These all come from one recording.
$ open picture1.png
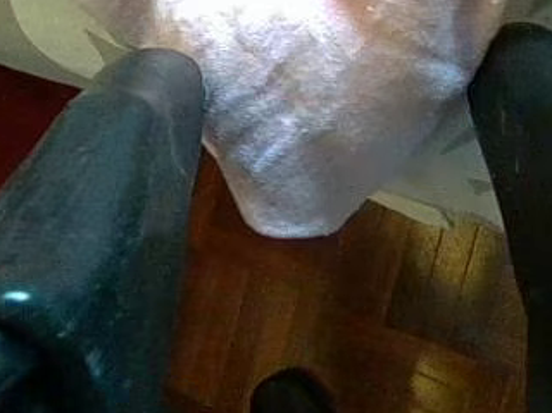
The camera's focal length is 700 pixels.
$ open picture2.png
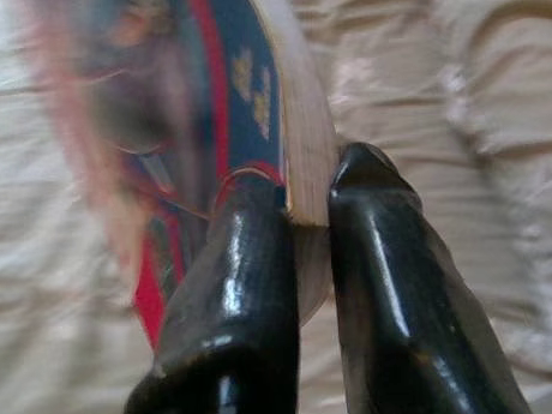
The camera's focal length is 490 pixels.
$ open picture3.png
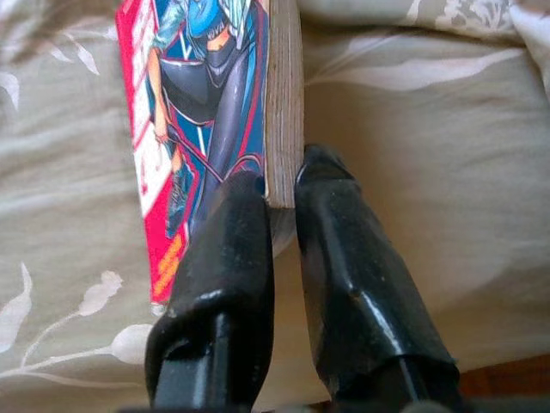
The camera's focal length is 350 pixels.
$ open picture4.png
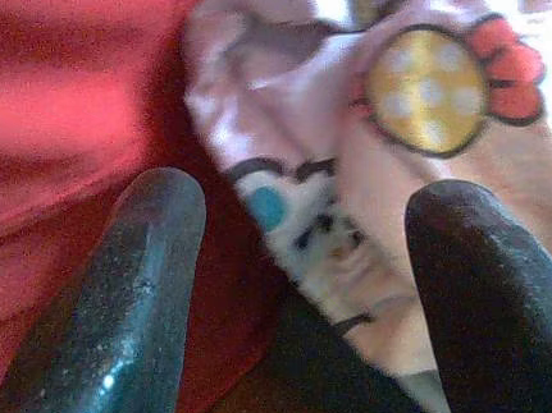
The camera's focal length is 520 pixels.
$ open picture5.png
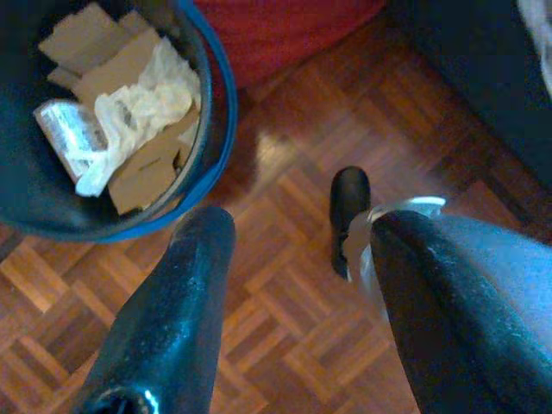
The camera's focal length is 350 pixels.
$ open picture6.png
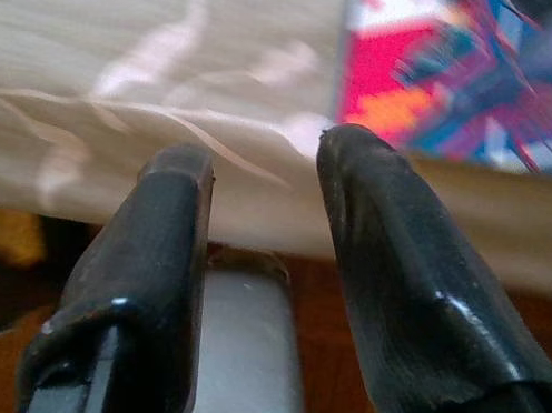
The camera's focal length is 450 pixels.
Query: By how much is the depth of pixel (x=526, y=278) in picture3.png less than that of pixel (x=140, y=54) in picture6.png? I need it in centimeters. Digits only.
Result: 2.9
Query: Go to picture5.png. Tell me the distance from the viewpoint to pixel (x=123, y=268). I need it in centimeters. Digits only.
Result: 64.1
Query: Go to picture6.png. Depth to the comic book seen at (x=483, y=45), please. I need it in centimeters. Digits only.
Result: 18.7
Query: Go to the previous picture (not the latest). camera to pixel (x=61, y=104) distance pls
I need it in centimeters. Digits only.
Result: 44.3
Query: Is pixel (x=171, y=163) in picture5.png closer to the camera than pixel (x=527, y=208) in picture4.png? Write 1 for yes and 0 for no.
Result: 0
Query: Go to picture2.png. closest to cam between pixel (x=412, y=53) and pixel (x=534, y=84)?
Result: pixel (x=534, y=84)
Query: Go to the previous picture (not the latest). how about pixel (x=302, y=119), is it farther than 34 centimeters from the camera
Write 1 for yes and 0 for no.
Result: 1
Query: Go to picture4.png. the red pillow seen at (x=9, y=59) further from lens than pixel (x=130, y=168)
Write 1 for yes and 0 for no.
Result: 0
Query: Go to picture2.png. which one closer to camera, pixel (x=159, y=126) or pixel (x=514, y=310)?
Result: pixel (x=159, y=126)
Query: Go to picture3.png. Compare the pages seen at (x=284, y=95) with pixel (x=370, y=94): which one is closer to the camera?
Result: pages seen at (x=284, y=95)
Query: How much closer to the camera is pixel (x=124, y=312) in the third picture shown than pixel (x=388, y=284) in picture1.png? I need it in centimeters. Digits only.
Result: 37.3
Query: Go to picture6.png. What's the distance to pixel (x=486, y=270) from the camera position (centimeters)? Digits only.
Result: 6.3
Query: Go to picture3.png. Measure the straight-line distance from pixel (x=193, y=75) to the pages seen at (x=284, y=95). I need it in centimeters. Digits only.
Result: 7.8
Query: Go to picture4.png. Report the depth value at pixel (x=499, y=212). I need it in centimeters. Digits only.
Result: 8.5
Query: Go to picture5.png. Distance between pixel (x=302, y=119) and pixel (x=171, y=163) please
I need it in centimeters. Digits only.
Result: 27.3
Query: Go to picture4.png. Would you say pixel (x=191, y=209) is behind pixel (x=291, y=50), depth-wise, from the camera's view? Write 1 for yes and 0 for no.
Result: 0
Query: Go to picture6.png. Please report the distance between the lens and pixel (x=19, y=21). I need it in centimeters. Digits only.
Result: 19.9
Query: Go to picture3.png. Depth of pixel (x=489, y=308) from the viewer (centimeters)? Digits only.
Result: 17.6
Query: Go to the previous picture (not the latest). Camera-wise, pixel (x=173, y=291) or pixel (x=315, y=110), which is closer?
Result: pixel (x=173, y=291)
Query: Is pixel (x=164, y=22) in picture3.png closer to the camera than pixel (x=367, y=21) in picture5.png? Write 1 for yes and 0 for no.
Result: 1
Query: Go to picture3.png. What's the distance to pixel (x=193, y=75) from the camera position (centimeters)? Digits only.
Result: 16.0
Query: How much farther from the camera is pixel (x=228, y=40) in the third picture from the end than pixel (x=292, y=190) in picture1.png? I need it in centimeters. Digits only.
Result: 19.0
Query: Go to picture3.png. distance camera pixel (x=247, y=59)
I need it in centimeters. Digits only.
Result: 11.6
